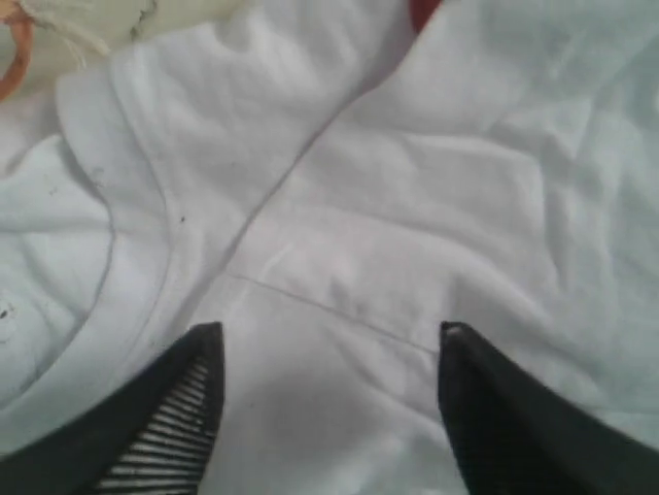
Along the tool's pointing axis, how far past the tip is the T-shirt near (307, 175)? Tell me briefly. That'd be 5.2 centimetres.
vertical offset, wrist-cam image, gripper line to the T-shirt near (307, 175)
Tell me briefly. Looks like 3.1 centimetres up.
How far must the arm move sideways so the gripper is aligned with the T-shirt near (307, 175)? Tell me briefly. Best guess: 0.8 centimetres to the left.
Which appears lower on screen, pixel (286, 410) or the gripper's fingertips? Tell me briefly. Pixel (286, 410) is lower in the photo.
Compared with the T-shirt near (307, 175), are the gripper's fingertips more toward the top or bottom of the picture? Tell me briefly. The gripper's fingertips are nearer the bottom of the picture than the T-shirt near (307, 175).
